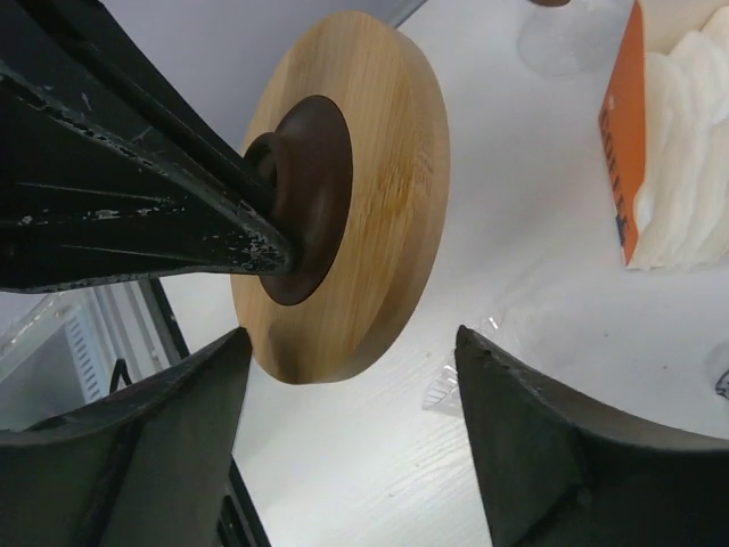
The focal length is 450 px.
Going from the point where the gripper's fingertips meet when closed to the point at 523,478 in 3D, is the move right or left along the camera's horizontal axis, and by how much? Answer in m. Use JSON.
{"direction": "right", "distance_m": 0.036}

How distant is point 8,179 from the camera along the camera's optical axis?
0.333 feet

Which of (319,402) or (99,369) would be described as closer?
(319,402)

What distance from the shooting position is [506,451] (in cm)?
9.9

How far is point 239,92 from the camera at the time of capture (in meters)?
0.520

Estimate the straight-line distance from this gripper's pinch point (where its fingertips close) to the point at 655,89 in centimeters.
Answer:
23.2

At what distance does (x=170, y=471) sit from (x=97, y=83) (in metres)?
0.081

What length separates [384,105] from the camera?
111mm

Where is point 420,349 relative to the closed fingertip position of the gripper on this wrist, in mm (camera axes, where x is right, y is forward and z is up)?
(52, 233, -41)

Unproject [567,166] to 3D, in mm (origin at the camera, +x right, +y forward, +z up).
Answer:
(167, 364, 90)

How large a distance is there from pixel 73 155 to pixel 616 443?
0.117 metres

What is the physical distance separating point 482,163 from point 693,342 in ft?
0.690

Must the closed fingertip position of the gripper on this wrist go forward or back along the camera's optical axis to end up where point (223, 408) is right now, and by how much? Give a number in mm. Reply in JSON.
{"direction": "back", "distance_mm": 32}

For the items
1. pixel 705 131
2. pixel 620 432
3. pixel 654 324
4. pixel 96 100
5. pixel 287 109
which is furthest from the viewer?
pixel 654 324

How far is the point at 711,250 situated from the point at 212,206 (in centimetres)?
32.1

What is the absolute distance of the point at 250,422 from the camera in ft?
1.432

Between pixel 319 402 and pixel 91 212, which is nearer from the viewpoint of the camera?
pixel 91 212

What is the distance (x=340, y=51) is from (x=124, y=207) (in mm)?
74

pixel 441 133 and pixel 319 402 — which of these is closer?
pixel 441 133

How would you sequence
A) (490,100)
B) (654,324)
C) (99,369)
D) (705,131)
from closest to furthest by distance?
(705,131) → (654,324) → (490,100) → (99,369)

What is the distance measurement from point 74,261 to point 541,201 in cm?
33.9

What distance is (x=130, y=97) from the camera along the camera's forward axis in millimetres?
102

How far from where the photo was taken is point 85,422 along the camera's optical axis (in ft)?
0.237

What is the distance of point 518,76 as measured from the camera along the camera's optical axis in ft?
1.301

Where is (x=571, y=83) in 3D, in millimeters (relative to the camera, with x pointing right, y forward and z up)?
(176, 376, 165)

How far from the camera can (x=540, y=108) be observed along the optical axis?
1.256 feet

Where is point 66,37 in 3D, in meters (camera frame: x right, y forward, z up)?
(-0.063, 0.093, 0.051)
